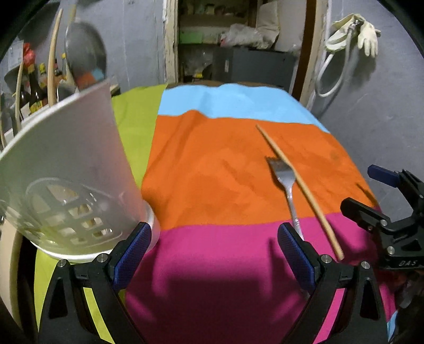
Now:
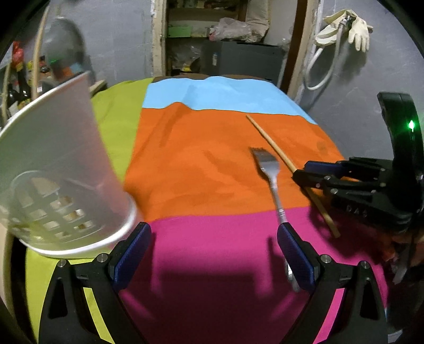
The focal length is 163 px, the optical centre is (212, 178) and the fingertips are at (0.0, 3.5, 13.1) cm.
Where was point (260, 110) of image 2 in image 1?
[274, 118]
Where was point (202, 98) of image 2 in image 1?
[217, 105]
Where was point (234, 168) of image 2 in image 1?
[251, 178]
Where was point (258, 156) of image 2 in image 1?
[274, 165]
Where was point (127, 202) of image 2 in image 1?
[144, 210]
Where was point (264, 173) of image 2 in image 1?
[280, 182]
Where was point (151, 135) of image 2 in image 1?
[167, 143]
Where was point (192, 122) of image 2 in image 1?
[208, 130]
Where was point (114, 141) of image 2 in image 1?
[130, 148]
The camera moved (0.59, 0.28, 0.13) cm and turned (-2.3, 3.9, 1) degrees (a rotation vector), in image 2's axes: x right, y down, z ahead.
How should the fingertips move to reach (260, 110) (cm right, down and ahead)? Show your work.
Match in image 1: (274, 118)
Lens distortion: too large to triangulate
Depth by eye ~ 27.7 cm
Right of the camera ~ 8.9 cm
Down from the camera ~ -12.8 cm
From the fingertips = (right, down, depth) - fingertips = (8.9, -12.8, 27.7) - (0.0, 3.5, 13.1) = (8.9, -16.3, 14.6) cm
Would closing now pinch that exact spot? no
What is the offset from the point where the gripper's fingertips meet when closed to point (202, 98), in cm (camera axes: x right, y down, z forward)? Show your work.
Match in image 1: (217, 105)
Lens distortion: small
Without the rotation = (217, 105) rotated by (2.3, -3.9, -1) degrees = (205, 97)
Disparity in x = 205 - 202 = 3 px, too small to triangulate
Depth by eye ~ 27.9 cm
Right of the camera ~ -2.1 cm
Down from the camera ~ -15.2 cm
From the fingertips = (right, down, depth) - fingertips = (-2.1, -15.2, 27.9) - (0.0, 3.5, 13.1) = (-2.1, -18.7, 14.8) cm
Would closing now pinch that exact spot? no
